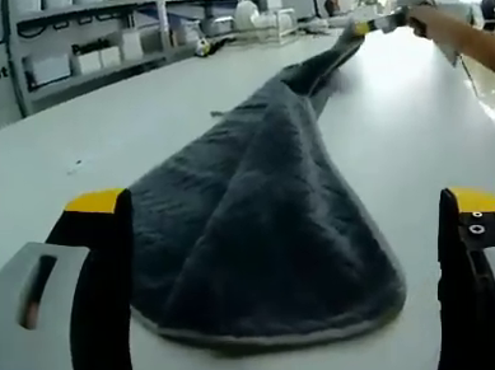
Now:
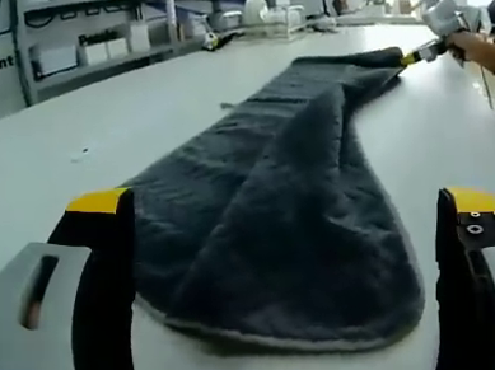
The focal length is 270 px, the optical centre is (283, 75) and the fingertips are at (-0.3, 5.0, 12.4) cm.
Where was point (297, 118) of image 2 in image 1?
[277, 123]
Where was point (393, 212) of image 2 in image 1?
[360, 208]
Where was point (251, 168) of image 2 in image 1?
[232, 175]
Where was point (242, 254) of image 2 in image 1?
[225, 261]
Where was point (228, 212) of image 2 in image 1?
[214, 222]
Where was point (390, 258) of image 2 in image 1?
[361, 249]
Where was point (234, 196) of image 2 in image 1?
[218, 205]
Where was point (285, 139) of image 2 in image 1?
[263, 143]
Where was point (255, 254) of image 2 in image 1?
[239, 262]
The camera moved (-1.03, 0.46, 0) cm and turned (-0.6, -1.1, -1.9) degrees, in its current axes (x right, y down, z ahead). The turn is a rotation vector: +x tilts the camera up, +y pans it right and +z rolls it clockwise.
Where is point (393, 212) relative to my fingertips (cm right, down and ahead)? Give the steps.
Match in image 1: (360, 208)
Lens distortion: too large to triangulate
Estimated depth ≈ 19.1 cm
Right of the camera ≈ 9.2 cm
Down from the camera ≈ 11.5 cm
From the fingertips = (right, down, depth) - fingertips = (9.2, 11.5, 19.1) - (-0.3, 5.0, 12.4) = (9.5, 6.5, 6.7) cm
Between the fingers? no
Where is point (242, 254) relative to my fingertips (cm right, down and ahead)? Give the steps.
Match in image 1: (225, 261)
Lens distortion: too large to triangulate
Estimated depth ≈ 15.8 cm
Right of the camera ≈ -2.9 cm
Down from the camera ≈ 12.7 cm
From the fingertips = (right, down, depth) - fingertips = (-2.9, 12.7, 15.8) - (-0.3, 5.0, 12.4) = (-2.6, 7.7, 3.4) cm
Between the fingers? no
